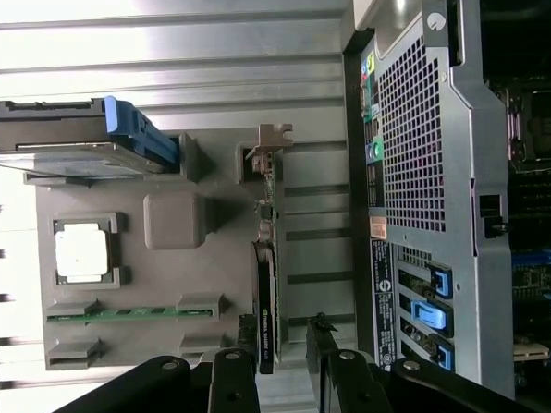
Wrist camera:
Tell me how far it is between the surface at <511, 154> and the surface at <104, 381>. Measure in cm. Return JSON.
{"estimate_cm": 41.4}
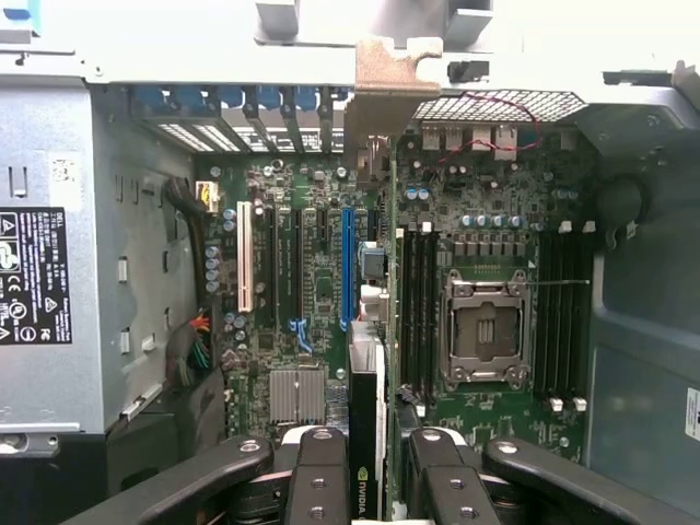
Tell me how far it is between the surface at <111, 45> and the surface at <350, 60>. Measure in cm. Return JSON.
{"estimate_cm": 10.6}
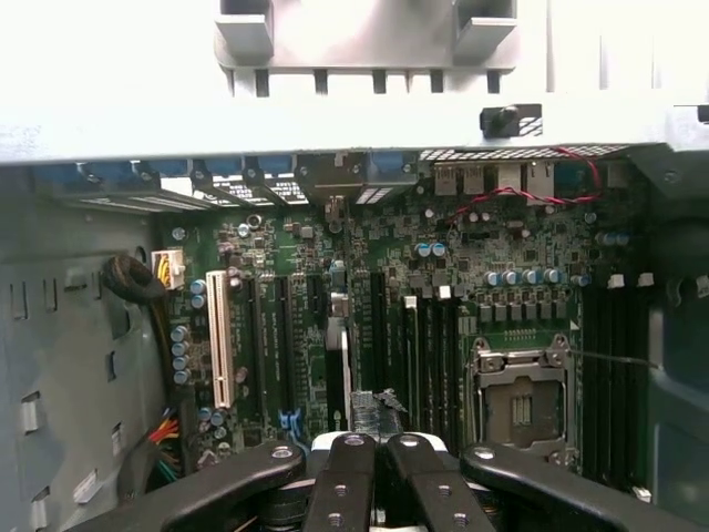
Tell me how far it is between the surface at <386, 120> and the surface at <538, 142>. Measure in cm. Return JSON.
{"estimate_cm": 4.9}
